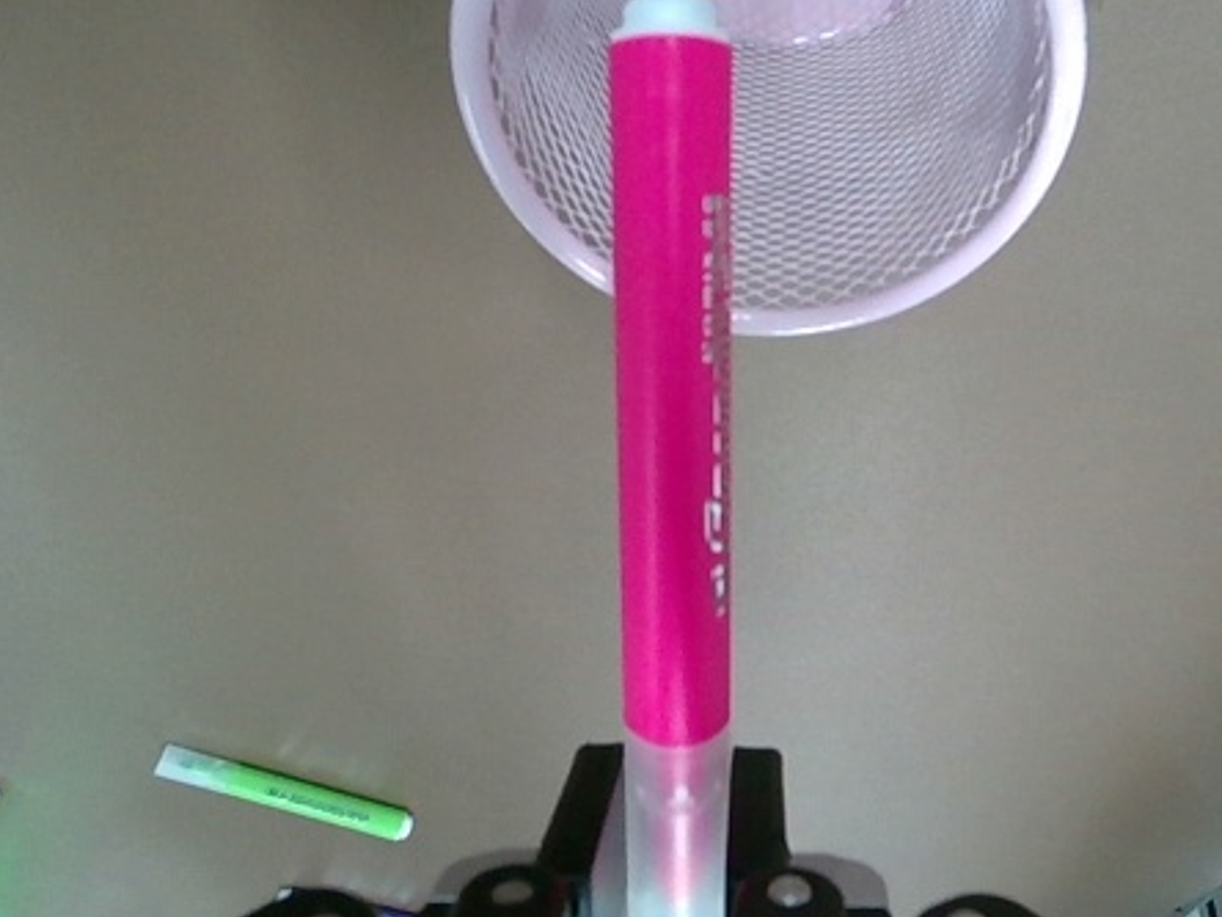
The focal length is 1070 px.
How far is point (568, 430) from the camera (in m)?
0.344
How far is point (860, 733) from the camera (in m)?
0.478
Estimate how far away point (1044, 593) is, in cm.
39.7
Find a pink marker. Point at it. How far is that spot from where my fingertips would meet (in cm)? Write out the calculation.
Where the fingertips would meet: pixel (676, 811), depth ≈ 16.4 cm
Pink marker: pixel (670, 50), depth ≈ 11.7 cm
Forward = object depth - fingertip depth = 11.7 - 16.4 = -4.7 cm
Right of the fingertips ≈ 0.2 cm
Down from the fingertips ≈ -10.2 cm
Distance = √(forward² + right² + down²) = √((-4.7)² + 0.2² + (-10.2)²) = 11.2 cm
